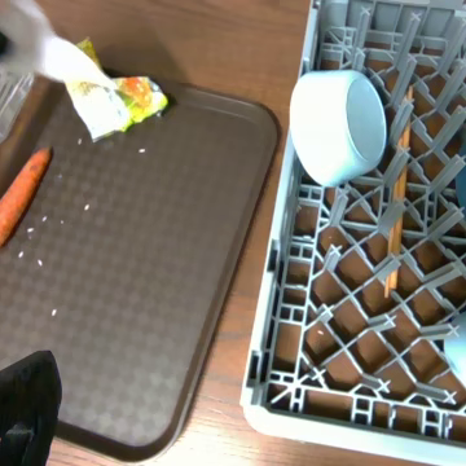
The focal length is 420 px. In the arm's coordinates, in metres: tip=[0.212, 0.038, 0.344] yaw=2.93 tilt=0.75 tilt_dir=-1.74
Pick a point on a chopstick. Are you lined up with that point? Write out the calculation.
Chopstick: at (399, 193)
Spot straight below the gripper: (289, 373)
Error right in the image ≈ 0.117 m
Error up in the image ≈ 0.181 m
Image right, in the arm's axes = (cos(yaw), sin(yaw)) = (cos(2.93), sin(2.93)) = (-0.978, 0.210)
Image up, in the arm's axes = (-sin(yaw), cos(yaw)) = (-0.210, -0.978)
Move = error right × image right + error up × image up = 0.117 × (-0.978, 0.210) + 0.181 × (-0.210, -0.978) = (-0.152, -0.152) m
Goal = tip + move = (0.212, 0.038) + (-0.152, -0.152) = (0.060, -0.114) m
Length of the move = √((-0.152)² + (-0.152)²) = 0.215 m
Lined up (within 0.02 m)? 0.215 ≥ 0.02, so no
